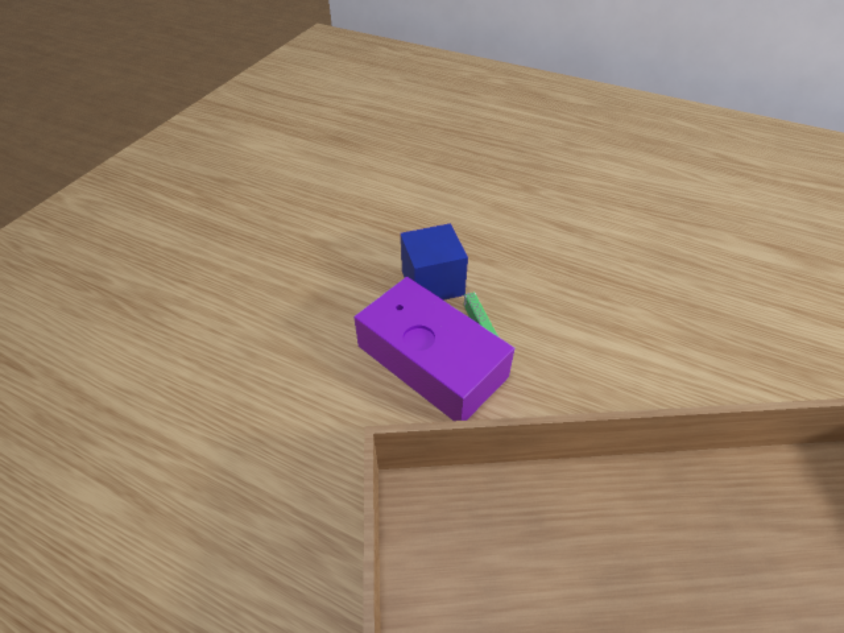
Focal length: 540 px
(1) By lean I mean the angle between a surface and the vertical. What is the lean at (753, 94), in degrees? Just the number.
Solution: 0
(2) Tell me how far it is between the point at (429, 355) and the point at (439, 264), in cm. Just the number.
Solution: 7.6
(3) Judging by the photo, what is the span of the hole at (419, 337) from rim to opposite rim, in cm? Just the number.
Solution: 2.1
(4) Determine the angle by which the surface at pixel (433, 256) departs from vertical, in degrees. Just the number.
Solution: 89
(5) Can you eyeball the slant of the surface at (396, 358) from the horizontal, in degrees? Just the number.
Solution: 89
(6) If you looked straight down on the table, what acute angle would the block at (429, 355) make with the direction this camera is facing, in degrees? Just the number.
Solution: 47
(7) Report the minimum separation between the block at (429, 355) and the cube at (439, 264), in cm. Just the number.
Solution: 0.4
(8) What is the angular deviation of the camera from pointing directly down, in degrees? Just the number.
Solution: 41
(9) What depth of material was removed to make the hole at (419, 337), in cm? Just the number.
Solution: 0.3
